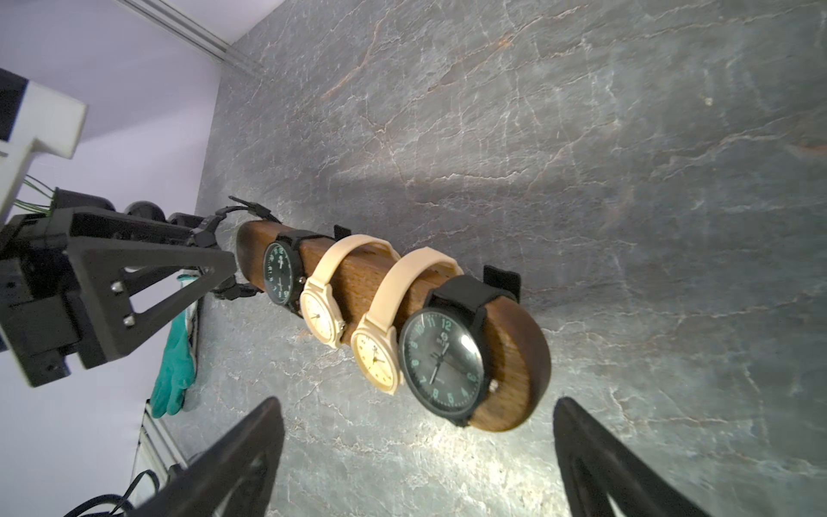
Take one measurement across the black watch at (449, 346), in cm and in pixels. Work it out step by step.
True span ≈ 3.8 cm
Edges: (401, 332), (491, 359)
Span in pixels = √((491 − 401)² + (359 − 332)²) = 94 px
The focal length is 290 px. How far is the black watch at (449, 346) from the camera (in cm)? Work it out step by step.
Depth = focal length × true span ÷ span in pixels = 290 × 3.8 ÷ 94 = 11.7 cm
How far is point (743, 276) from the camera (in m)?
0.129
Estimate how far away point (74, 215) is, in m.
0.183
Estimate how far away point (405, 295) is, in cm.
13.1
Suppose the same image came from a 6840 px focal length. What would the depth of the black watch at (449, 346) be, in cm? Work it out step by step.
Depth = focal length × true span ÷ span in pixels = 6840 × 3.8 ÷ 94 = 276.5 cm
